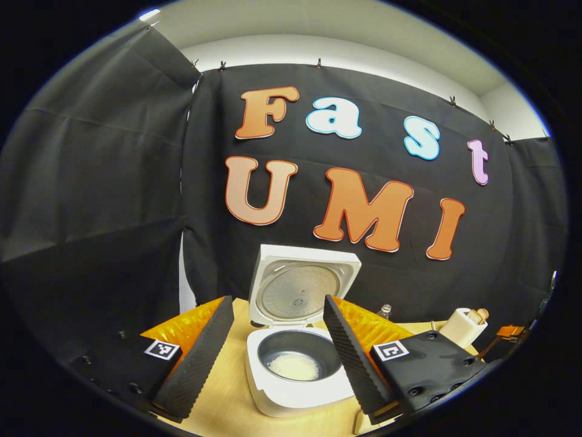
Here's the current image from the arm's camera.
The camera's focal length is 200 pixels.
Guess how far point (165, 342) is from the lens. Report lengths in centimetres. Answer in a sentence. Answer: The estimated depth of point (165, 342) from the camera is 7 cm.
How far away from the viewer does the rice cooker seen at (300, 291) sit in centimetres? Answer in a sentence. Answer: From where the picture was taken, the rice cooker seen at (300, 291) is about 41 cm away.
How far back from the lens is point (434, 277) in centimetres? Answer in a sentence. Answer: Measured from the camera, point (434, 277) is 67 cm away.
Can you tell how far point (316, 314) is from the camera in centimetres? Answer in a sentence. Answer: Point (316, 314) lies at roughly 45 cm from the camera.
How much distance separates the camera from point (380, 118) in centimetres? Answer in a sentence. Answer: Judging by eye, point (380, 118) is 66 cm from the camera.
